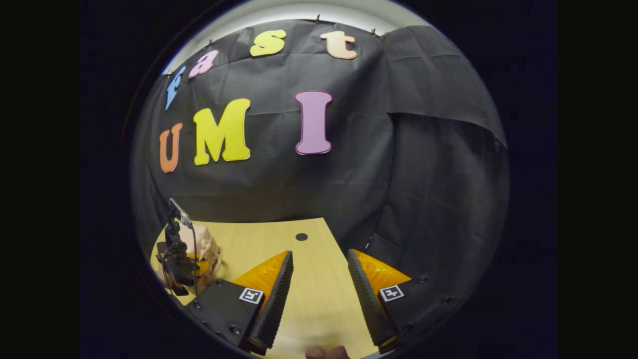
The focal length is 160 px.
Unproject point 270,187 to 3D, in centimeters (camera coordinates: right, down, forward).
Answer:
(-22.5, -4.2, 78.3)

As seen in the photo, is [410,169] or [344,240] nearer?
[410,169]

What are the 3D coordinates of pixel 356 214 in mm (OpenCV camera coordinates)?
(246, 137, 968)

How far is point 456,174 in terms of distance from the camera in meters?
0.531

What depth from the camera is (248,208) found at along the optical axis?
31.99 inches

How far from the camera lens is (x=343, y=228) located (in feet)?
3.235

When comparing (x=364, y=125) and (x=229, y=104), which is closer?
(x=229, y=104)

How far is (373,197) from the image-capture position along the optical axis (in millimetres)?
956

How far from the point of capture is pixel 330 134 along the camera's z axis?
0.737 m

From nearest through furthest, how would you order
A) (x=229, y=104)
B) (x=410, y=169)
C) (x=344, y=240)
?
(x=229, y=104) < (x=410, y=169) < (x=344, y=240)

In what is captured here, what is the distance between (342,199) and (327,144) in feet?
1.138

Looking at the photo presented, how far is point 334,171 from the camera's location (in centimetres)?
82.6

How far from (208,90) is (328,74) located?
0.619 metres

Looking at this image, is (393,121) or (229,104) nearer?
(229,104)

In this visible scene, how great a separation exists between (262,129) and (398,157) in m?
0.722

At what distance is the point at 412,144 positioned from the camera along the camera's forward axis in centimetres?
71.5

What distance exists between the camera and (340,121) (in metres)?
0.726

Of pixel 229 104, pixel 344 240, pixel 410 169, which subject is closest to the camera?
pixel 229 104

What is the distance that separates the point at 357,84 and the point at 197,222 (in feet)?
4.116

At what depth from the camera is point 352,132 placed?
2.522 ft

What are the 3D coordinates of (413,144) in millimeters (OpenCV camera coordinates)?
(508, -299, 712)

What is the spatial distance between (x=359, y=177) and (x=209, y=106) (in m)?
0.906

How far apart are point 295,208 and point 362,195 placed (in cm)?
38.9
